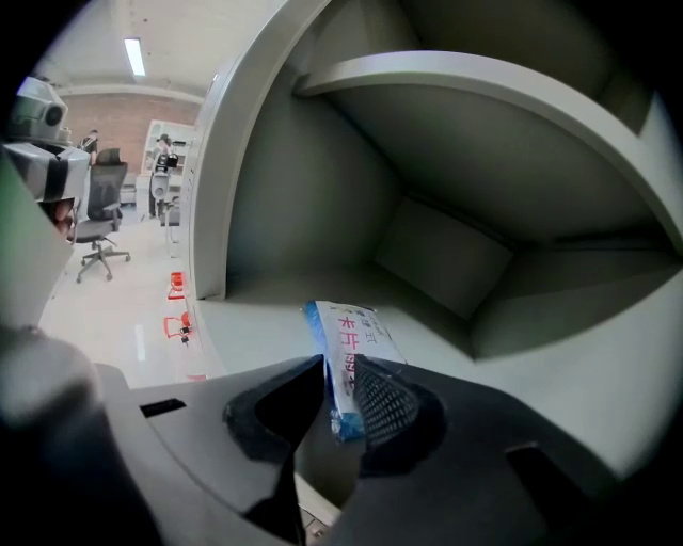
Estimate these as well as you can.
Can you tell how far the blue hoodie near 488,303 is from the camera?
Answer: Blue hoodie not found
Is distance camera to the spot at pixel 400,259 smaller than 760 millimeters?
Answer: Yes
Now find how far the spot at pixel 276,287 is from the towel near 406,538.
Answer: Towel not visible
